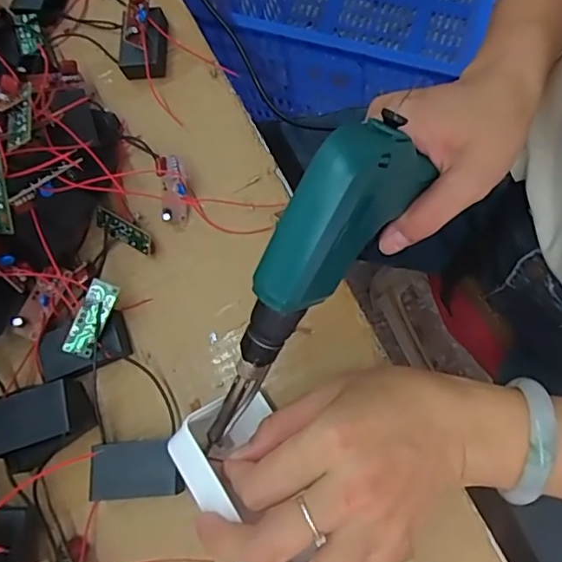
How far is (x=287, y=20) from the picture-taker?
1.239m

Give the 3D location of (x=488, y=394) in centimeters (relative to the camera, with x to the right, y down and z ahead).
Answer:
(11.0, 5.8, 29.1)

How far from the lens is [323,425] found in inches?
9.96

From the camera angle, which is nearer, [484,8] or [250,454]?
[250,454]

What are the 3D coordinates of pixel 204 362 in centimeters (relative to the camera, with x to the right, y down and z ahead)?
(-4.6, 4.8, 34.3)

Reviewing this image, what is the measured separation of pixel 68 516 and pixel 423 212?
0.863 feet

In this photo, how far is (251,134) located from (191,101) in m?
0.054

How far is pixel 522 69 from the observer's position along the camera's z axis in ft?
0.960

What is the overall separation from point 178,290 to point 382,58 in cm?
59.9

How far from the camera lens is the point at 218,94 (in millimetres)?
382

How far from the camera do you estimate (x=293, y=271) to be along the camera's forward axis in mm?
238

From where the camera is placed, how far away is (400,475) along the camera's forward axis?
253mm

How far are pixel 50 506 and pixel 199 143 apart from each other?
23.8 cm

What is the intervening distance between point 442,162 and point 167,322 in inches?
7.53

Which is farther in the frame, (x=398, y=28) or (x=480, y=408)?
(x=398, y=28)

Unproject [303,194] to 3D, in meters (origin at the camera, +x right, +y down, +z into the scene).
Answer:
(0.010, -0.038, 0.232)

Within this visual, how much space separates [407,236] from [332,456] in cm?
11.6

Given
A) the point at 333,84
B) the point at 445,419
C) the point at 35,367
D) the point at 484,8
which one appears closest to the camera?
the point at 445,419

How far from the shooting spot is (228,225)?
357mm

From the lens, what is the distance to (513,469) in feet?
0.905

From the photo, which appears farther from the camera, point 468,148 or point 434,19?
point 434,19

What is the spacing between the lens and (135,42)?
369 millimetres

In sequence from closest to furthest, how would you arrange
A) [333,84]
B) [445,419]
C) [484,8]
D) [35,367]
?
1. [445,419]
2. [35,367]
3. [333,84]
4. [484,8]
